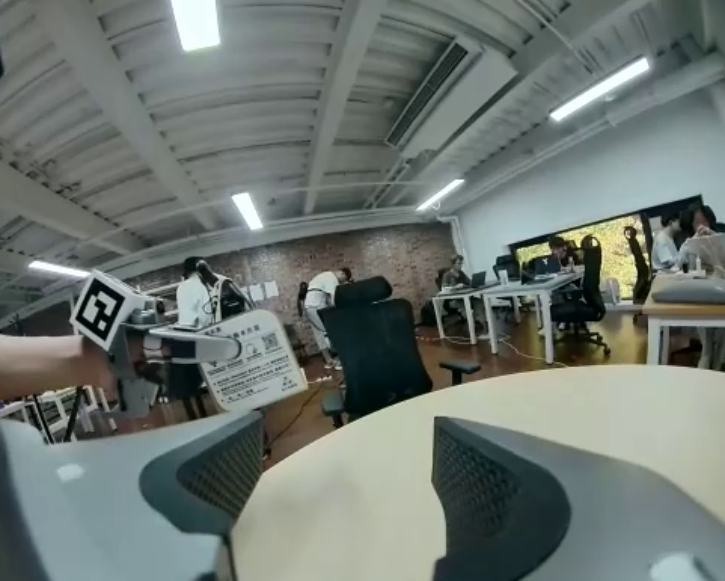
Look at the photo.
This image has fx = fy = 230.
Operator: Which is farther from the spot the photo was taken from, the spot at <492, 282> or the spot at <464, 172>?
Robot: spot at <464, 172>
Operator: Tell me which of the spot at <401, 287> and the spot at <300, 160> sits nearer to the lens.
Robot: spot at <300, 160>
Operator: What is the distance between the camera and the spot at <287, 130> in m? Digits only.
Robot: 2.15
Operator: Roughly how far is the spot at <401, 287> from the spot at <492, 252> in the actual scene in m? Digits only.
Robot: 2.10
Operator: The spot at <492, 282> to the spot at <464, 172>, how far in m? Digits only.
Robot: 2.29
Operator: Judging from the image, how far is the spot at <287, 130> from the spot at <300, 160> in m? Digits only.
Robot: 0.63
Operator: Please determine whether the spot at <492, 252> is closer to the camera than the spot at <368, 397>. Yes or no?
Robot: No
